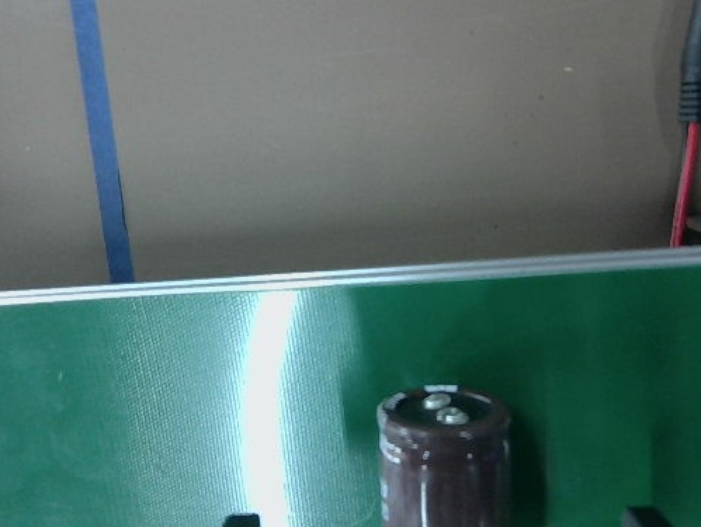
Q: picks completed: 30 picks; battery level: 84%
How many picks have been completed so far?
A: 30 picks
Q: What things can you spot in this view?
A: A brown capacitor, a green surface, blue tape, a red cable and dark gripper tips.
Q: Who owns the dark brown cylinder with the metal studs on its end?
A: The photo can't tell me that.
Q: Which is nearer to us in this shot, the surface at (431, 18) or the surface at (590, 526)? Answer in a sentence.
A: Comparing the surface at (431, 18) and the surface at (590, 526), the smaller distance from the camera belongs to the surface at (590, 526).
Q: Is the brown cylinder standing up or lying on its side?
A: It looks to be standing upright, with its two metal terminals on top.
